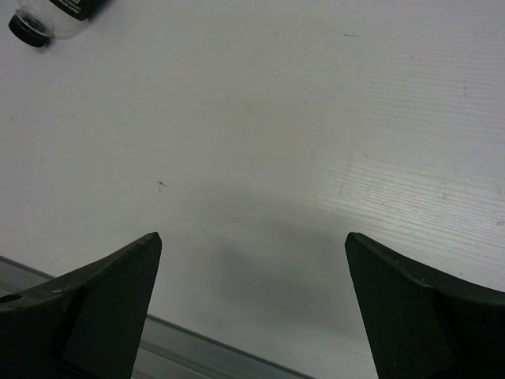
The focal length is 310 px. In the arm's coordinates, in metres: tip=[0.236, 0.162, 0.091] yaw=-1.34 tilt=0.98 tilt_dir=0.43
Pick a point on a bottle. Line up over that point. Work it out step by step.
Bottle: pixel (39, 21)
Where the gripper would land: (290, 234)
Offset right in the image ≈ -0.249 m
Offset up in the image ≈ 0.217 m
Image right, in the arm's axes = (cos(yaw), sin(yaw)) = (cos(-1.34), sin(-1.34)) = (0.229, -0.973)
Image up, in the arm's axes = (-sin(yaw), cos(yaw)) = (0.973, 0.229)
Move = offset right × image right + offset up × image up = -0.249 × (0.229, -0.973) + 0.217 × (0.973, 0.229) = (0.154, 0.292) m
Goal = tip + move = (0.236, 0.162) + (0.154, 0.292) = (0.390, 0.454) m
Length of the move = √(0.154² + 0.292²) = 0.330 m
Lined up before moving (within 0.02 m)? 0.330 ≥ 0.02, so no
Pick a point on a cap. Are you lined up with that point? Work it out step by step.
Cap: pixel (21, 31)
Where the gripper would land: (290, 234)
Offset right in the image ≈ -0.265 m
Offset up in the image ≈ 0.206 m
Image right, in the arm's axes = (cos(yaw), sin(yaw)) = (cos(-1.34), sin(-1.34)) = (0.229, -0.973)
Image up, in the arm's axes = (-sin(yaw), cos(yaw)) = (0.973, 0.229)
Move = offset right × image right + offset up × image up = -0.265 × (0.229, -0.973) + 0.206 × (0.973, 0.229) = (0.140, 0.305) m
Goal = tip + move = (0.236, 0.162) + (0.140, 0.305) = (0.376, 0.467) m
Length of the move = √(0.140² + 0.305²) = 0.336 m
Lined up (within 0.02 m)? 0.336 ≥ 0.02, so no
